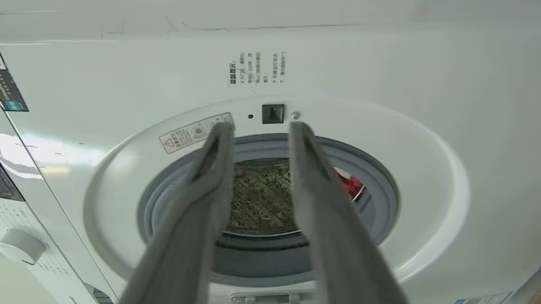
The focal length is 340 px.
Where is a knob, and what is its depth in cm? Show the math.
Location: (23, 248)
Endpoints: (3, 236), (38, 259)
Apparent span = √((38 − 3)² + (259 − 236)²) = 42 px
Physical span ≈ 5.2 cm
Depth = focal length × physical span / apparent span = 340 × 5.2 / 42 = 42.1 cm
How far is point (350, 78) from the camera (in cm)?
29.4
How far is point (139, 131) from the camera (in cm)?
32.2
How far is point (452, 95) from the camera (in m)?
0.311
